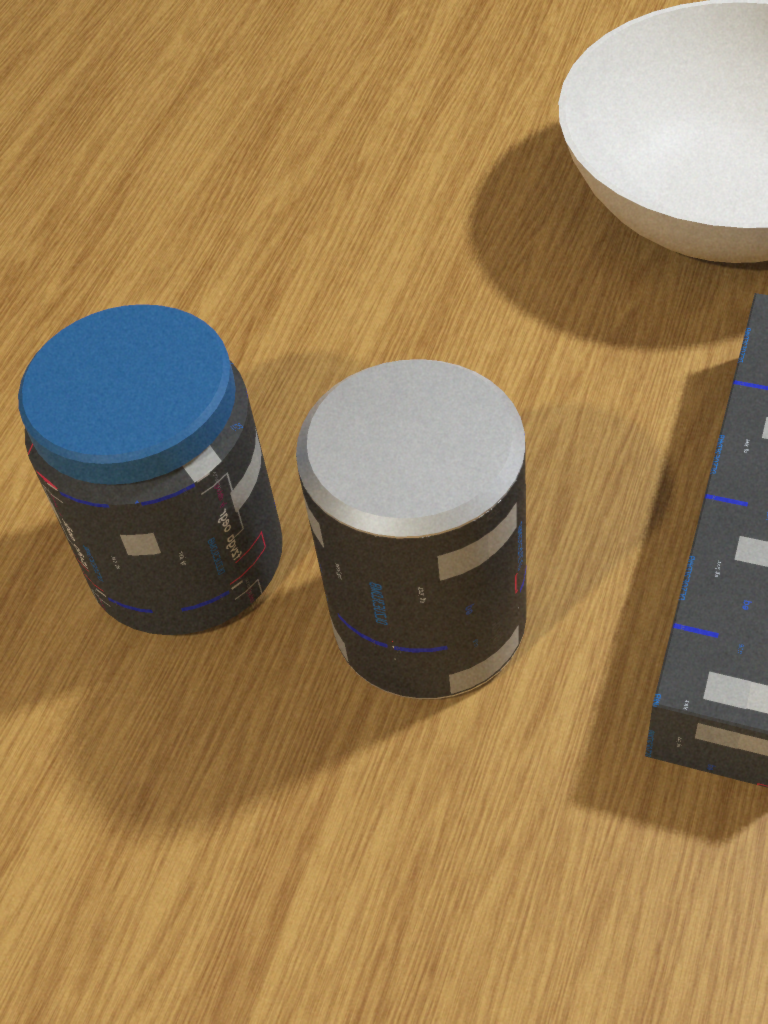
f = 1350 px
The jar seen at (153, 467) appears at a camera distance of 44.5 cm.
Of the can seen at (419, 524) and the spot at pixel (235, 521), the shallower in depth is the can seen at (419, 524).
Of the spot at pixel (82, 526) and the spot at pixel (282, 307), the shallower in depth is the spot at pixel (82, 526).
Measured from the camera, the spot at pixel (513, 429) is 43.1 cm away.
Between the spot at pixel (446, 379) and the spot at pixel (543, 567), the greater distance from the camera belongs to the spot at pixel (543, 567).
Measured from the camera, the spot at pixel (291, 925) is 45.2 cm away.
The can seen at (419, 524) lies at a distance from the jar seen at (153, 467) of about 9.5 cm.
